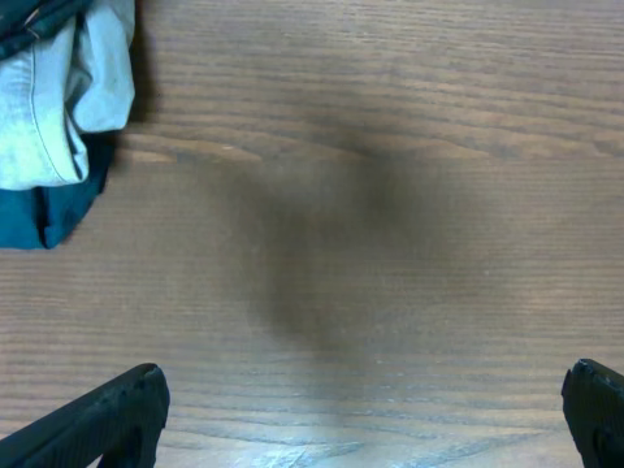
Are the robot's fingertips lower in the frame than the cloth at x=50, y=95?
Yes.
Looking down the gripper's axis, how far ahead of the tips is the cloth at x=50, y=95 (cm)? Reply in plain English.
The cloth at x=50, y=95 lies ahead of the gripper tips, along the gripper axis, by 16.6 centimetres.
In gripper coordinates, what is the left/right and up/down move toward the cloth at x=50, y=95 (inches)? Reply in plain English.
To center the cloth at x=50, y=95 on the tool axis, the gripper moves 6.8 inches to the left and 1.6 inches up.
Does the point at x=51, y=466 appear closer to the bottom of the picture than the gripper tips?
Yes.
